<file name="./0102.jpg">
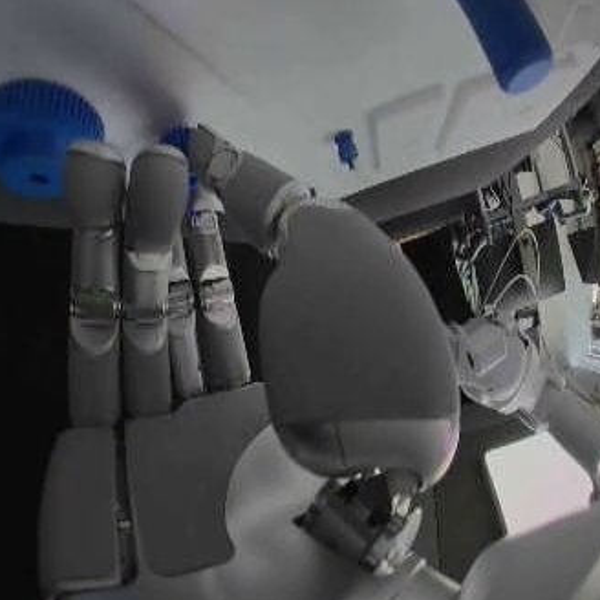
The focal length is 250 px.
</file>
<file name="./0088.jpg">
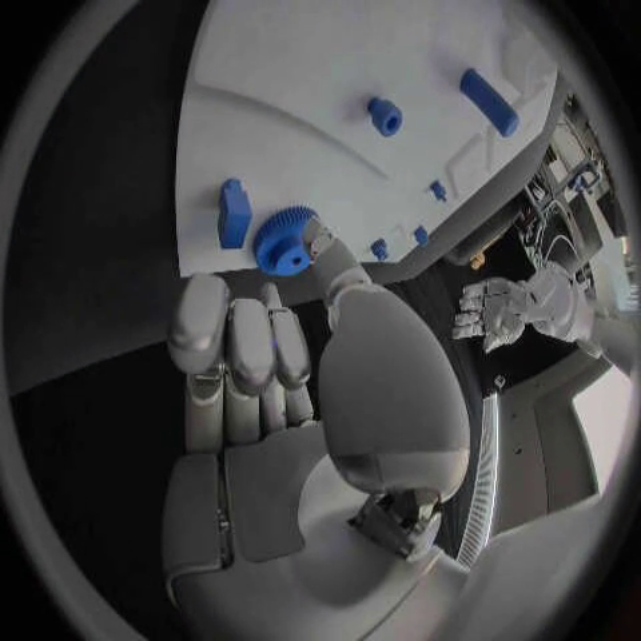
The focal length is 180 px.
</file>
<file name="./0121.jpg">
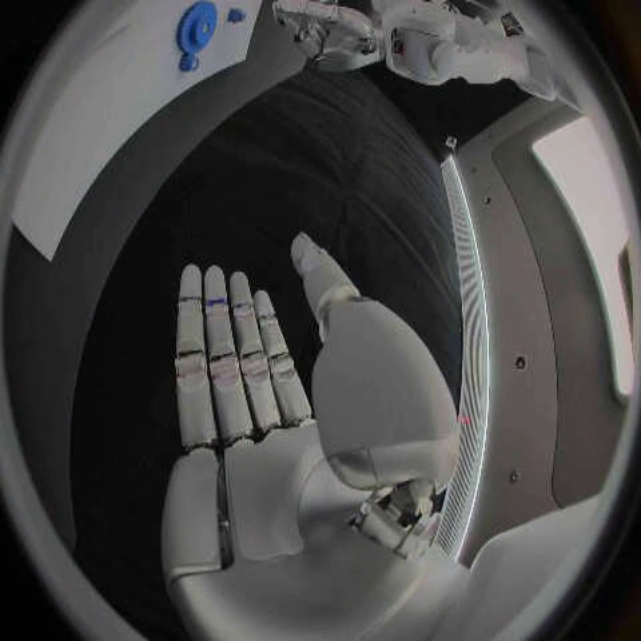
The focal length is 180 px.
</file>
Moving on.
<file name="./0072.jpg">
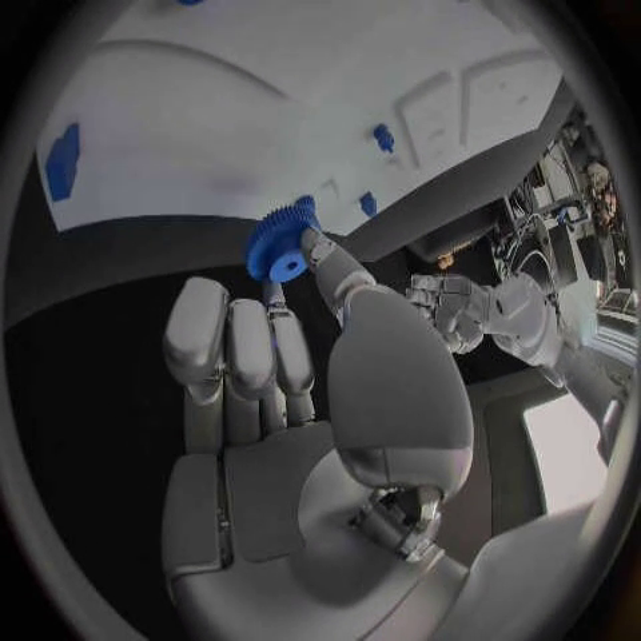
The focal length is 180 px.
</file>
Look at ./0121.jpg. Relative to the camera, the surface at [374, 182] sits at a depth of 95 cm.
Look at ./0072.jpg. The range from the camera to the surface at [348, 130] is 11 cm.
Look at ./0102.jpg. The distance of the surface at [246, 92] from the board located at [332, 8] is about 5 cm.
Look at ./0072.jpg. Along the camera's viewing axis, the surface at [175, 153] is 7 cm out.
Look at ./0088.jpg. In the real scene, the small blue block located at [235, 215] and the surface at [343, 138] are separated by 7 cm, point to point.
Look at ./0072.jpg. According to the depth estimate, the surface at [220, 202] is 14 cm from the camera.
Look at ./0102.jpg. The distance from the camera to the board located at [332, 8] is 5 cm.
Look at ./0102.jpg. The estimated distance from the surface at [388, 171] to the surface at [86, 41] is 25 cm.
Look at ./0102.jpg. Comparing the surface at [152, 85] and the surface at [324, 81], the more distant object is the surface at [324, 81].
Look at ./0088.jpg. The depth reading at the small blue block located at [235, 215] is 7 cm.
